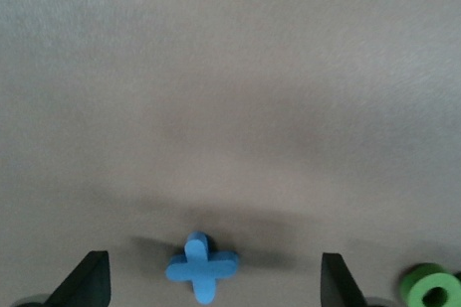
planar TCP move to the blue cross-shaped letter located at (199, 266): left: 0.6 cm; up: 0.6 cm
